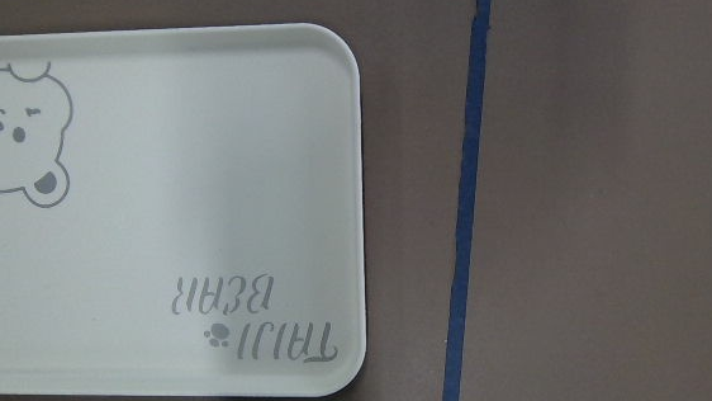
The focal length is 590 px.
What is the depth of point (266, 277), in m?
0.362
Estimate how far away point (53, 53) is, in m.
0.360
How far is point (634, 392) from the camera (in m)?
0.356
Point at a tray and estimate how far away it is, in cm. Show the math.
Location: (181, 190)
Edge pixels: (183, 29), (183, 395)
Span in the image = 395 - 29 = 366 px
Actual span ≈ 22.4 cm
Depth = focal length * actual span / span in the image = 590 * 22.4 / 366 = 36.1 cm
